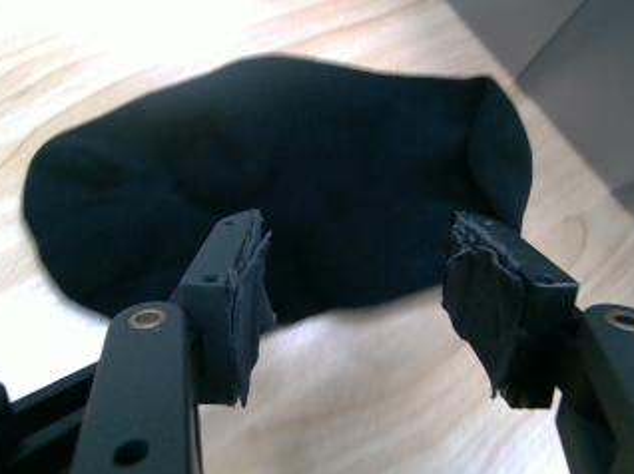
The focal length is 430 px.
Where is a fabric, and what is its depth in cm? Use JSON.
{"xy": [343, 148], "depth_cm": 15.6}
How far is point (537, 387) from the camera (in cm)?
7.9
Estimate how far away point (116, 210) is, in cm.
13.9
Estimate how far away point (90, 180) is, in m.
0.141
